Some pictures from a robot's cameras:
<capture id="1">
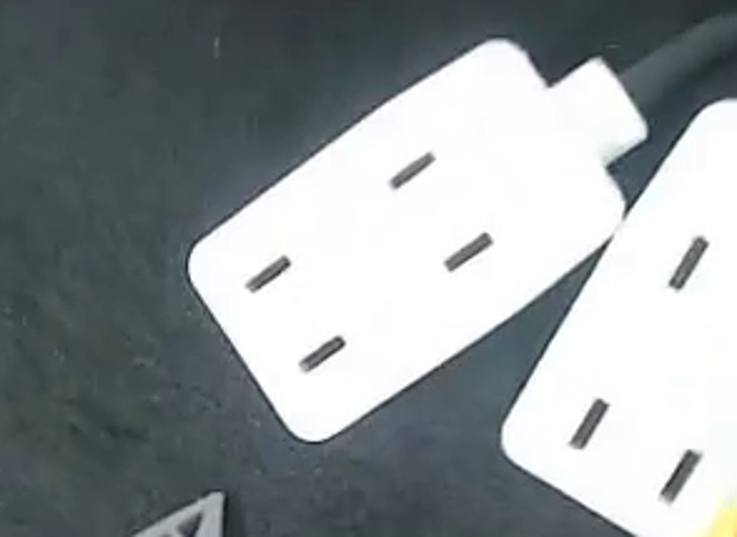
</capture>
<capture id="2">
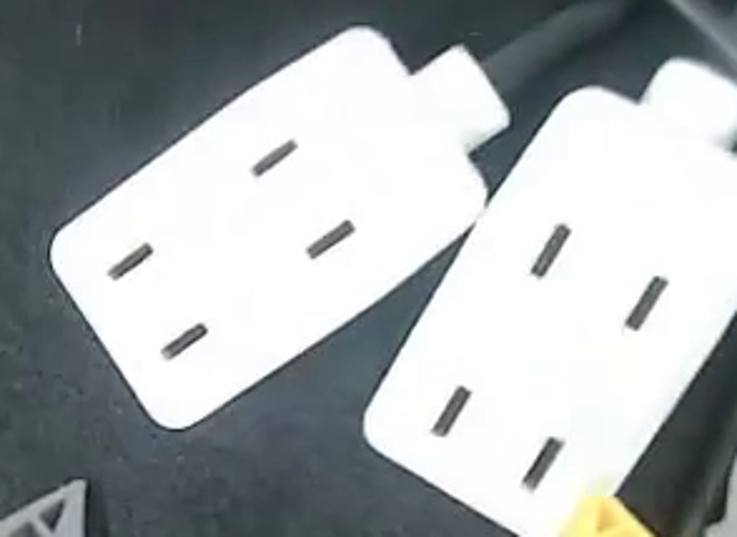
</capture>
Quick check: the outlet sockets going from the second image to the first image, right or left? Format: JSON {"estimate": "right"}
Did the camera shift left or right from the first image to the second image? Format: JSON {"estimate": "right"}
